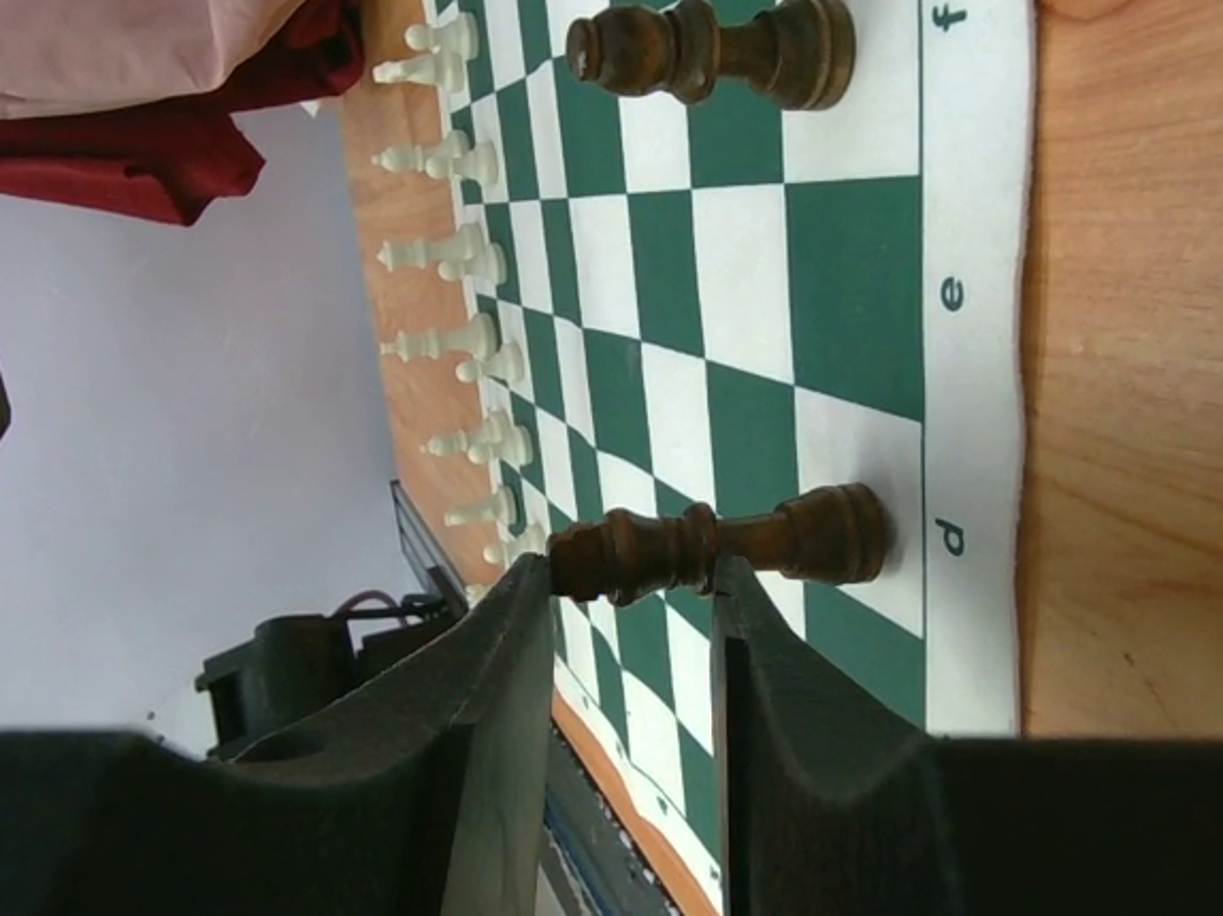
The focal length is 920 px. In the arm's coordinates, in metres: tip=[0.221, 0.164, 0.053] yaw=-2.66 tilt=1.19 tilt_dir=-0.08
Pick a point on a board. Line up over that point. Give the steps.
Board: at (753, 303)
Going straight down, the gripper lands at: (636, 579)
Offset right in the picture ~ -0.034 m (measured parallel to the ground, though from here the point appears right of the landing spot)
Offset up in the picture ~ 0.037 m
Picture right, in the arm's axes = (cos(yaw), sin(yaw)) = (cos(-2.66), sin(-2.66)) = (-0.886, -0.463)
Picture up, in the arm's axes = (-sin(yaw), cos(yaw)) = (0.463, -0.886)
Move = offset right * picture right + offset up * picture up = -0.034 * (-0.886, -0.463) + 0.037 * (0.463, -0.886) = (0.047, -0.017) m
New position = tip + move = (0.221, 0.164) + (0.047, -0.017) = (0.268, 0.147) m
Distance to move = sqrt(0.047**2 + (-0.017)**2) = 0.050 m
Lined up before moving (within 0.02 m)? 0.050 >= 0.02, so no
